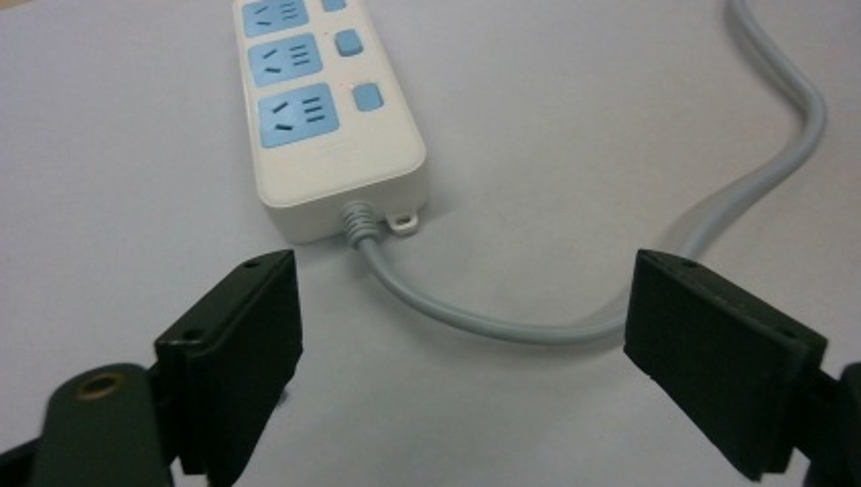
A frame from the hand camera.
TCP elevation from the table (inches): 2.5
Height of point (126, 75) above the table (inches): 0.0
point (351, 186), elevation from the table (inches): 1.2
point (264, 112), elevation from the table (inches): 1.2
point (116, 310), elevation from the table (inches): 0.0
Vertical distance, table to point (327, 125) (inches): 1.2
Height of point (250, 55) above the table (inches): 1.2
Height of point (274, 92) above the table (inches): 1.2
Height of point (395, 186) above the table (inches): 1.0
